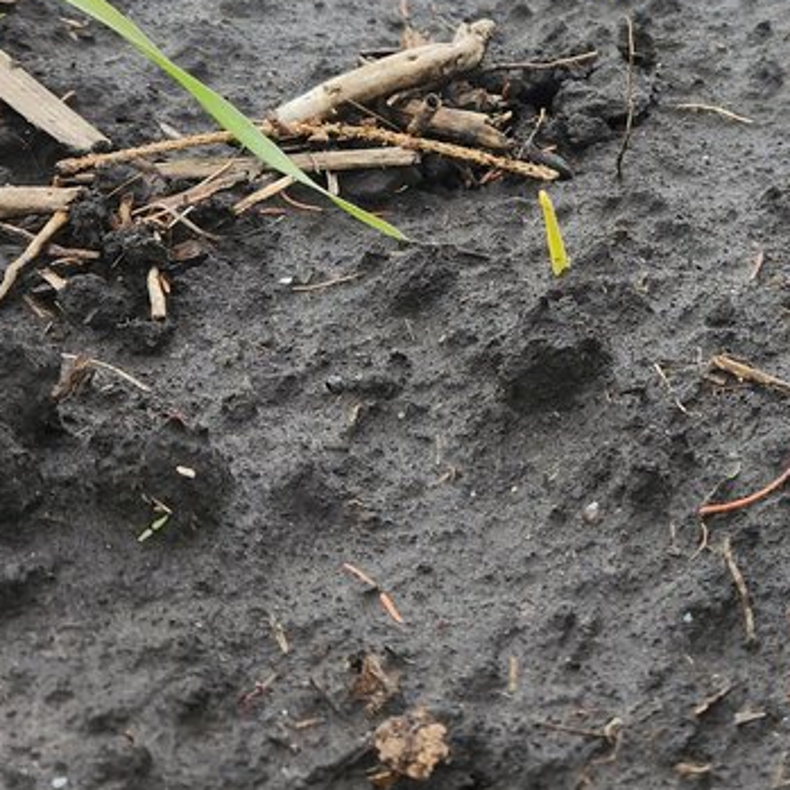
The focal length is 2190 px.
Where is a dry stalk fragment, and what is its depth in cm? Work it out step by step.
Position in the image: (388, 78)
Edge pixels: (272, 121), (492, 37)
Span in pixels = √((492 − 272)² + (121 − 37)²) = 235 px
Real span ≈ 5.6 cm
Depth = focal length × real span / span in pixels = 2190 × 5.6 / 235 = 52.2 cm
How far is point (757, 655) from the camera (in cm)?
39.2
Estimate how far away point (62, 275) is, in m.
0.463
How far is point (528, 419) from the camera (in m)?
0.440
